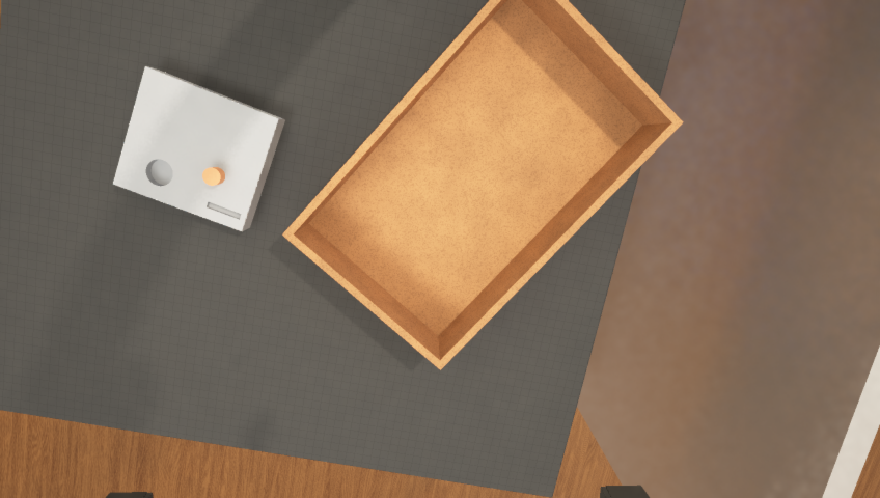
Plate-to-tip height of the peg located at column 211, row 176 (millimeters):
11 mm
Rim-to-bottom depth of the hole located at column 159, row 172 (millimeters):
9 mm
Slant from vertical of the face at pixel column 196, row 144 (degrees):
90 deg
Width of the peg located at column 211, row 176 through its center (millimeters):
16 mm
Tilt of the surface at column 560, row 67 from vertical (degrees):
90 deg
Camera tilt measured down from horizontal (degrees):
78 deg
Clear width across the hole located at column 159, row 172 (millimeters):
24 mm
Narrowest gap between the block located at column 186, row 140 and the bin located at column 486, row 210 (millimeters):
43 mm
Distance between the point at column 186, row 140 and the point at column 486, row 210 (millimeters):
276 mm
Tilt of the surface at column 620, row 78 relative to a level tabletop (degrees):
90 deg
